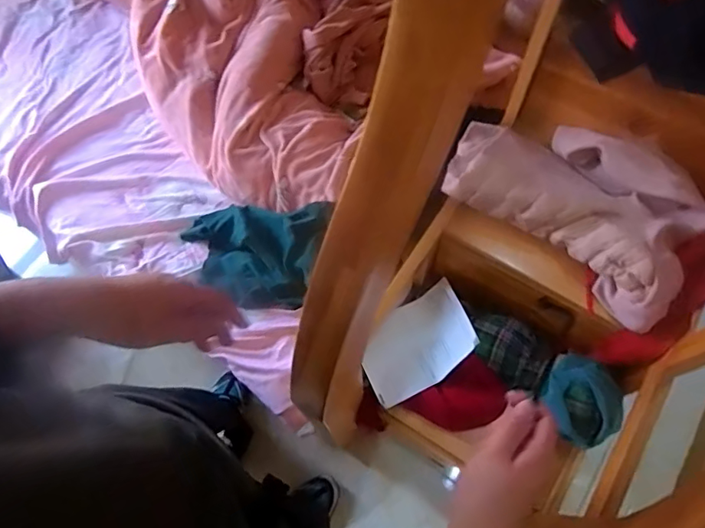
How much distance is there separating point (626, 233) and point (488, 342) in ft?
1.18

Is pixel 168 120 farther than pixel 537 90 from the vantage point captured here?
Yes

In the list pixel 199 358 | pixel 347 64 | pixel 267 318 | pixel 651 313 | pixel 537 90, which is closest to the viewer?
pixel 651 313

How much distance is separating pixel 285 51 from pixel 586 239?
0.85 meters

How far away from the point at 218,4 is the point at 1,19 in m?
0.75

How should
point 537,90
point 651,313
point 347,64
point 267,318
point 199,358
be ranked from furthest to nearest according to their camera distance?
point 199,358
point 347,64
point 267,318
point 537,90
point 651,313

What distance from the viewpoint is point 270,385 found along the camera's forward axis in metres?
1.14

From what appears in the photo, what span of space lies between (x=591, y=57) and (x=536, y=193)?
0.25 meters

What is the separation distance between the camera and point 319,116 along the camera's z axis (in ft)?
4.09

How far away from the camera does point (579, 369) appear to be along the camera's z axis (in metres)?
1.07

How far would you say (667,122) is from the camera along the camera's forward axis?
93.8 cm

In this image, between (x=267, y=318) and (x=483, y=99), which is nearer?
(x=267, y=318)

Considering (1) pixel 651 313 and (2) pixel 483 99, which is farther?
(2) pixel 483 99

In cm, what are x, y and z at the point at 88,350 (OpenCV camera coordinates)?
(-77.8, 25.5, 153.5)

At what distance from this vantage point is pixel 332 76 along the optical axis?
129.6 cm

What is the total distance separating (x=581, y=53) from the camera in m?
0.93

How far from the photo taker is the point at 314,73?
4.198 ft

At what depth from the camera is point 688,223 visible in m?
0.96

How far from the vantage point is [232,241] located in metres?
1.24

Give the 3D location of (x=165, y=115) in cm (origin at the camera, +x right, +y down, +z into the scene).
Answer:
(-47.5, -37.7, 132.9)

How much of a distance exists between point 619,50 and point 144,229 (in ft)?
3.59

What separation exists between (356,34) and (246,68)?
0.943 feet

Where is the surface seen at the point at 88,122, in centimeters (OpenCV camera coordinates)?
(-71.9, -38.7, 142.3)
